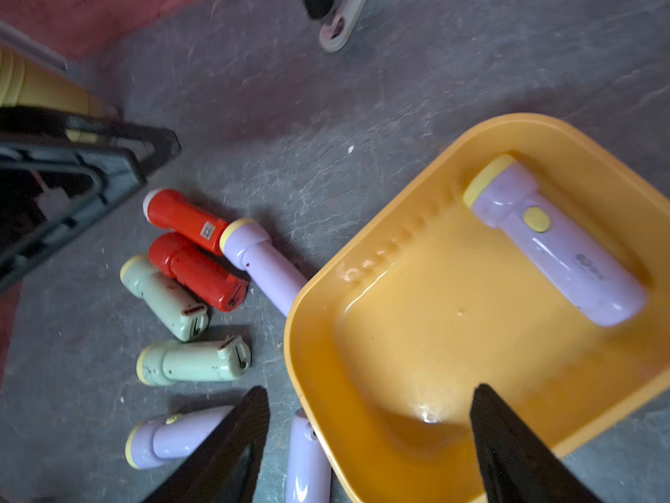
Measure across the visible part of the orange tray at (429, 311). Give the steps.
Real span ≈ 24.4 cm
Opposite edges: (314, 428), (663, 196)
Span in the image = √((663 − 314)² + (428 − 196)²) = 419 px
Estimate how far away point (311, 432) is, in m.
0.242
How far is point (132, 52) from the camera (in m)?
0.504
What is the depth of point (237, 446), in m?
0.074
